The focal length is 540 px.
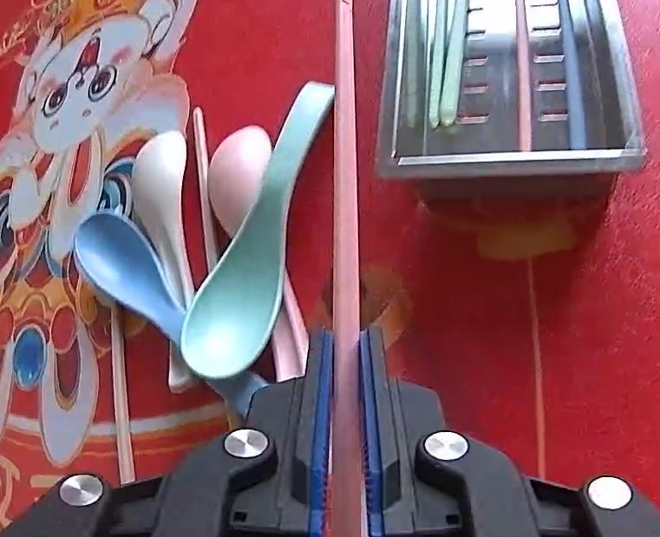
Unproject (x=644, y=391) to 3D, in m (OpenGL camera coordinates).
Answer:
(0.116, -0.049, -0.170)

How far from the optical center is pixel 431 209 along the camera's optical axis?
8.77 inches

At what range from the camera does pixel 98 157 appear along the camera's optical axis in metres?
0.315

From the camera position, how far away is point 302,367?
0.216 metres

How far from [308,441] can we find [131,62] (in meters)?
0.327

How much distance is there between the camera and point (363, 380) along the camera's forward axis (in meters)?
0.107

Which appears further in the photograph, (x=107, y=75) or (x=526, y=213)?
(x=107, y=75)

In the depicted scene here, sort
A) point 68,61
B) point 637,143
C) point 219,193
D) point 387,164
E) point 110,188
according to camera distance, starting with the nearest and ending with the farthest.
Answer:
1. point 637,143
2. point 387,164
3. point 219,193
4. point 110,188
5. point 68,61

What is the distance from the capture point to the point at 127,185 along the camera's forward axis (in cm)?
29.6

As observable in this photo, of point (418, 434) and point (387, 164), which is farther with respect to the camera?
point (387, 164)

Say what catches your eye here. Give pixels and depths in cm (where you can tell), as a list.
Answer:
- metal utensil tray (623,112): 16.1 cm
- pink chopstick (343,147)
- white spoon (165,182): 26.4 cm
- blue spoon (125,265): 26.3 cm
- green spoon (251,285): 22.4 cm
- pink spoon (240,166): 24.5 cm

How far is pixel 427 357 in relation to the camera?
0.679 ft

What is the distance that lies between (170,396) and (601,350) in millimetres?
192

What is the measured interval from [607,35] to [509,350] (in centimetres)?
12.7

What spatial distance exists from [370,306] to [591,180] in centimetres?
10.2

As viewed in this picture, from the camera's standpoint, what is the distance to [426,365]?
20.6 cm

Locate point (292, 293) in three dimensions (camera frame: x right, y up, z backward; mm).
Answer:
(-16, -11, -236)

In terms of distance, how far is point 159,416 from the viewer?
9.66 inches
